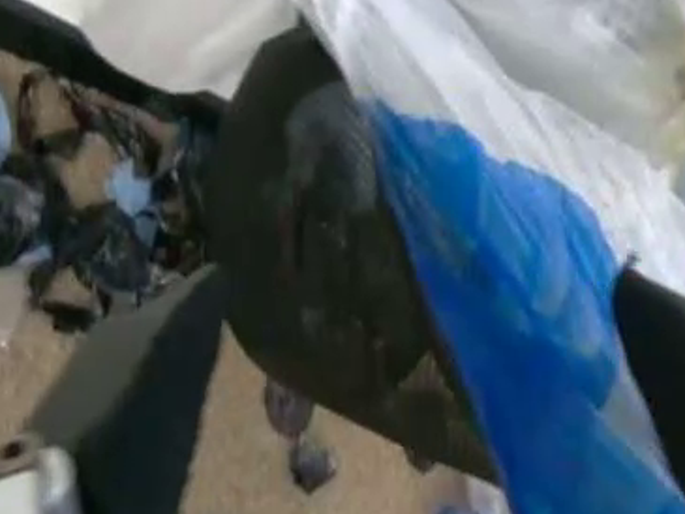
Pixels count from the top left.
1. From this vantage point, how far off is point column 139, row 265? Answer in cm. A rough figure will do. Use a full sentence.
From where the picture was taken, point column 139, row 265 is about 54 centimetres away.
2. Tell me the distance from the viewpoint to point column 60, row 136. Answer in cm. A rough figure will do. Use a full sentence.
Point column 60, row 136 appears at a camera distance of 54 centimetres.
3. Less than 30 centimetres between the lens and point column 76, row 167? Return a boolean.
False
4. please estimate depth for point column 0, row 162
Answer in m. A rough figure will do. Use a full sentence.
Looking through the camera, point column 0, row 162 is about 0.49 metres away.
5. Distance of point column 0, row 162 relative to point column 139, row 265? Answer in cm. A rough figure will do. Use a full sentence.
The direct distance between point column 139, row 265 and point column 0, row 162 works out to 12 centimetres.
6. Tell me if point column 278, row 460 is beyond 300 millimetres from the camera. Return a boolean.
True
